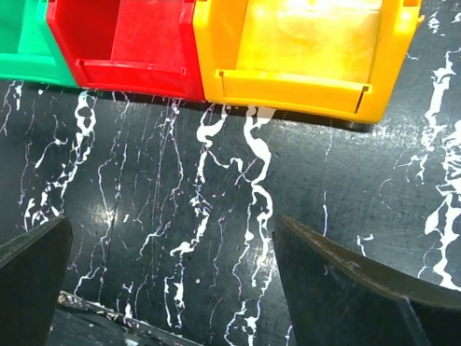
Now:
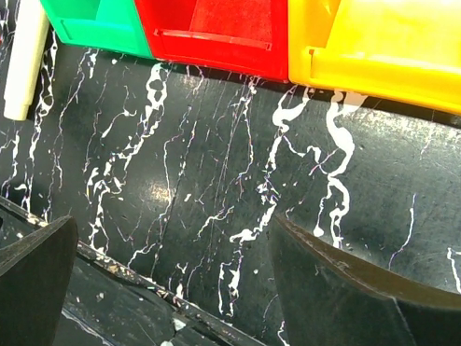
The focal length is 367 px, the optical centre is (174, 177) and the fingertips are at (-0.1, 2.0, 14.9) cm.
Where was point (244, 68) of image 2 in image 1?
[165, 91]
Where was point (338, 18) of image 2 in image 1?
[243, 42]
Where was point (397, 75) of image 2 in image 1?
[295, 90]
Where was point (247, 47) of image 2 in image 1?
[165, 72]
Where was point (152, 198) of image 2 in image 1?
[91, 223]
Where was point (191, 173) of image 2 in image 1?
[127, 194]
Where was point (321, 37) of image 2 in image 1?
[230, 60]
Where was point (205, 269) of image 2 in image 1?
[150, 285]
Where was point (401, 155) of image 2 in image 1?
[310, 158]
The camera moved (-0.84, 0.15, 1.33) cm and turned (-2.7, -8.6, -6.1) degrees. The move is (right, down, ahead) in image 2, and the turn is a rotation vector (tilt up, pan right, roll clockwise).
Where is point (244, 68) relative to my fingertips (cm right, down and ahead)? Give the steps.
Same point in image 1: (165, 91)
Lens distortion: small, but the parallax is too slight for a reliable depth
Depth ≈ 26.8 cm
Right of the camera = (x - centre x) × depth / focal length = (244 - 174) × 26.8 / 367 = 5.1 cm
Down from the camera = (y - centre y) × depth / focal length = (68 - 177) × 26.8 / 367 = -8.0 cm
From the fingertips = (right, down, depth) - fingertips = (5.1, -8.0, 26.8) - (-0.1, 2.0, 14.9) = (5.2, -10.0, 11.9) cm
Would closing now pinch that exact spot? no
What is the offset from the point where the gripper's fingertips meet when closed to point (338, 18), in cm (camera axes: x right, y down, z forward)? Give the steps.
Same point in image 1: (243, 42)
Lens distortion: small, but the parallax is too slight for a reliable depth
Depth ≈ 25.7 cm
Right of the camera ≈ 11.6 cm
Down from the camera ≈ -11.3 cm
From the fingertips = (right, down, depth) - fingertips = (11.6, -11.3, 25.7) - (-0.1, 2.0, 14.9) = (11.7, -13.3, 10.8) cm
Would closing now pinch that exact spot? no
